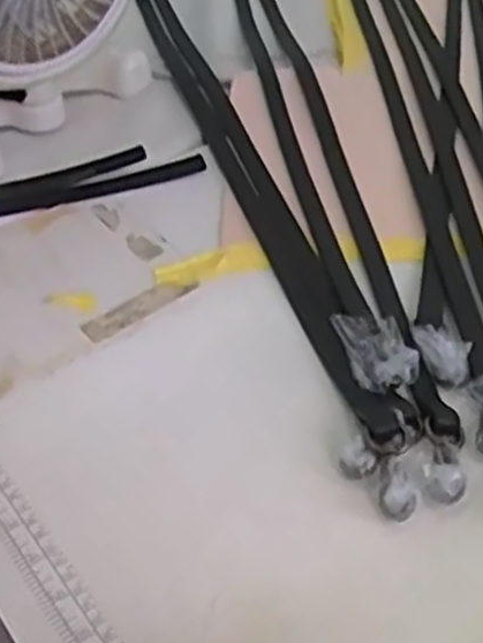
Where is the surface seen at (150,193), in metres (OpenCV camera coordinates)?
(-0.067, -0.094, 0.628)

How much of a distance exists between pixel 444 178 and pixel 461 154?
3.4 centimetres

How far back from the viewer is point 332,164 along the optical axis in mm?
653

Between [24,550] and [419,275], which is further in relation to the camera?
[419,275]

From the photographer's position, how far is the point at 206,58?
789mm

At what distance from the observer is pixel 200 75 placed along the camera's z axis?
2.543 feet

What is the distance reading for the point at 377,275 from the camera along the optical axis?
54.2 centimetres

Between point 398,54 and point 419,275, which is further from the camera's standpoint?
point 398,54

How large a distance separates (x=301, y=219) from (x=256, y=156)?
0.294 feet

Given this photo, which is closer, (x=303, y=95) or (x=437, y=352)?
(x=437, y=352)

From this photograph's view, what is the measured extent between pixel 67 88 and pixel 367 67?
26.6cm

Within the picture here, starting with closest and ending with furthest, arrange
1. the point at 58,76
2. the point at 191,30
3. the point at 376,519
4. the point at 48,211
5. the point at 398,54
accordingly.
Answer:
the point at 376,519 < the point at 48,211 < the point at 58,76 < the point at 398,54 < the point at 191,30

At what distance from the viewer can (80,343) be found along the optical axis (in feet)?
1.678

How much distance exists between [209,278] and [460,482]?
225 mm

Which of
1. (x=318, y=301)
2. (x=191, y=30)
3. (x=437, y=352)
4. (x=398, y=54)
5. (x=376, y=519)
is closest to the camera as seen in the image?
(x=376, y=519)

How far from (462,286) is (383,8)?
467mm

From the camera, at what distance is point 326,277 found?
542 mm

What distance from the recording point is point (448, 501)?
399 mm

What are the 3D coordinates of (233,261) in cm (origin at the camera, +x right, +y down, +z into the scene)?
(-0.5, -4.0, 56.2)

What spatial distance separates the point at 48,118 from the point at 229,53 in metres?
0.188

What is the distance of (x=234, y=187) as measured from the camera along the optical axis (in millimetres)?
637

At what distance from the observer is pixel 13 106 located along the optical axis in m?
0.703

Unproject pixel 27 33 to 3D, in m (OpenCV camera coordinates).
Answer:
(-0.165, -0.221, 0.666)
